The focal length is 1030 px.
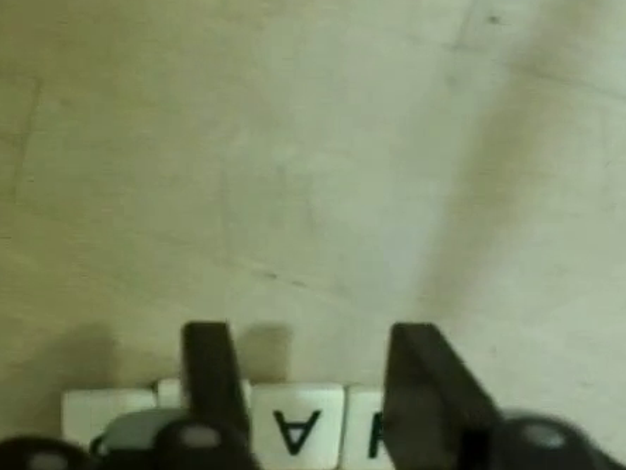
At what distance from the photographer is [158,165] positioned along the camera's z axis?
0.618 feet

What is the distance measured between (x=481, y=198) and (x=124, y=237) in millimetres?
68

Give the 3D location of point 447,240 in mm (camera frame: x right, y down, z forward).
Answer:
(25, 1, 207)

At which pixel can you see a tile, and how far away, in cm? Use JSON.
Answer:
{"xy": [295, 431], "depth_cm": 21.3}

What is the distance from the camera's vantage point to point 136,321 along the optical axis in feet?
0.65

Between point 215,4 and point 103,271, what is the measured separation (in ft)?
0.17

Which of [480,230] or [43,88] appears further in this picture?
[480,230]

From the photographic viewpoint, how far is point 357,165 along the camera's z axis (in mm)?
197

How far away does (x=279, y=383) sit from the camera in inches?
8.27

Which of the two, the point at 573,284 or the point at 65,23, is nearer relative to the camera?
the point at 65,23

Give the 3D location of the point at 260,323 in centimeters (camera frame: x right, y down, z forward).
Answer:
(-1.1, 1.8, 20.5)

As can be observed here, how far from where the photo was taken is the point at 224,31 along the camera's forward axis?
0.18 meters

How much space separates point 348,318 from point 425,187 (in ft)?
0.10

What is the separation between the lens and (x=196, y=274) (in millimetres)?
198

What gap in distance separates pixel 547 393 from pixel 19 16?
0.13m

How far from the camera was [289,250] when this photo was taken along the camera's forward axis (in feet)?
0.66

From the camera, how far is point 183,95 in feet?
0.61
